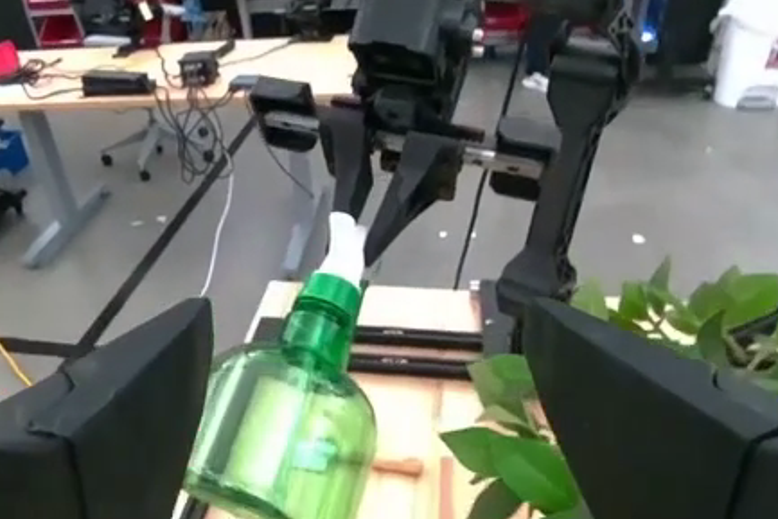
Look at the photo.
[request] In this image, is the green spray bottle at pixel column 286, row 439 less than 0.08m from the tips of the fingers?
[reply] No
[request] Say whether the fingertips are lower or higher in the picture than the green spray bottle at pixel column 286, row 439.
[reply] Higher
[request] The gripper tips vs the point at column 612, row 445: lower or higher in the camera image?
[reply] Higher
